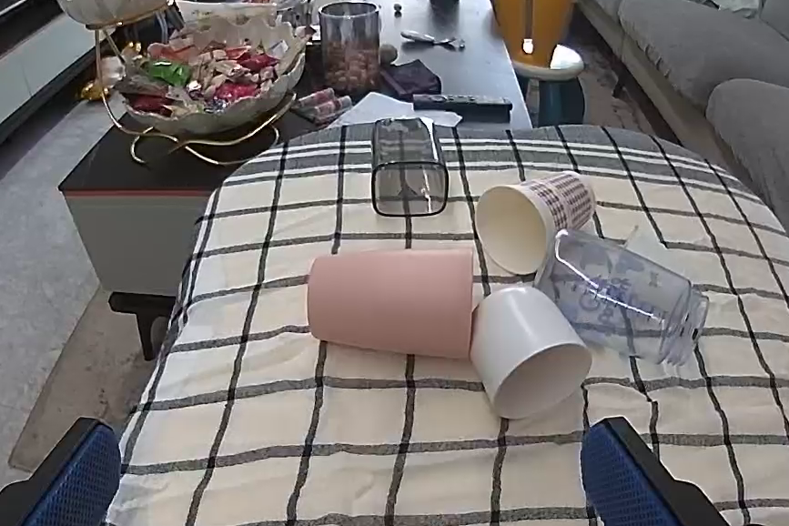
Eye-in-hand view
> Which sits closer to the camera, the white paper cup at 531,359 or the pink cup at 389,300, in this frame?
the white paper cup
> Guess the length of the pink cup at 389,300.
10.5 centimeters
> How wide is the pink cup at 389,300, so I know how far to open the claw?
6.5 centimeters
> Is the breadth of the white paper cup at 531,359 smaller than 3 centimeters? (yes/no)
no
